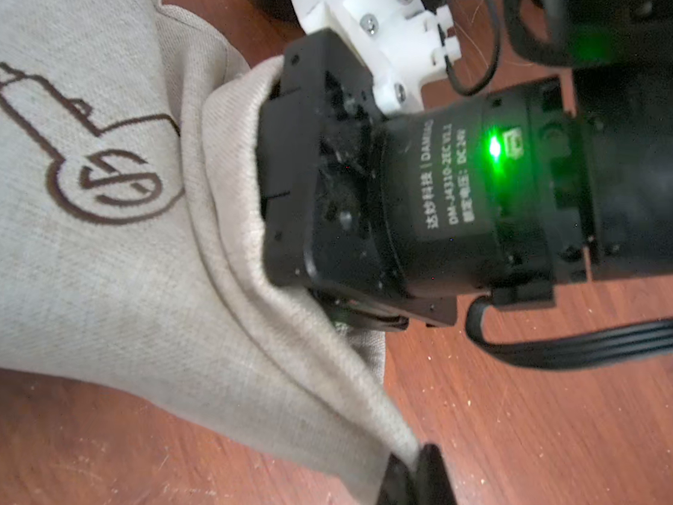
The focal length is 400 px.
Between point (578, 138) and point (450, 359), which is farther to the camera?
point (450, 359)

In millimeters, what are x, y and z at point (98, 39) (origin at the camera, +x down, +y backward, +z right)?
(-69, -154, -79)

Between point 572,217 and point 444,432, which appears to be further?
point 444,432

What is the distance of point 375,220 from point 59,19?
0.130 metres

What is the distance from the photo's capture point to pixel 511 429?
0.246 meters

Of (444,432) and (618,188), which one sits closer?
(618,188)

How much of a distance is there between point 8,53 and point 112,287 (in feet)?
0.253

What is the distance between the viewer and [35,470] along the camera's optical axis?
20.3 cm

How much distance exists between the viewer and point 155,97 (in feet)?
0.492

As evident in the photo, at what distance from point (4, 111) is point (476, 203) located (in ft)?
0.428

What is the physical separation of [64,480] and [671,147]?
24.8 cm

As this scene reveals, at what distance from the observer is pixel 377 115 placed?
11.7 cm

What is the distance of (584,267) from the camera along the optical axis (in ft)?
0.295

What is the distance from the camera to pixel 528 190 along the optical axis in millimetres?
88

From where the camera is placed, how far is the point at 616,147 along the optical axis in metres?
0.075

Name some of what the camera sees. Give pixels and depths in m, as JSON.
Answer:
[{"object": "cloth bag", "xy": [36, 262], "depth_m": 0.119}]

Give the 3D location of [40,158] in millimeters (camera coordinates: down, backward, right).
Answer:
(-25, -127, -78)

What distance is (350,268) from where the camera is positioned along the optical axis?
0.100 m
